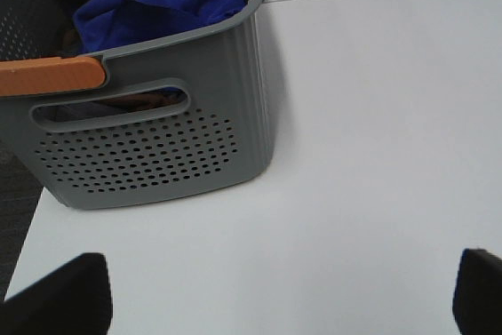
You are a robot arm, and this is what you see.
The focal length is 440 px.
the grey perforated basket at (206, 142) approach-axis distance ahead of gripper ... 28 centimetres
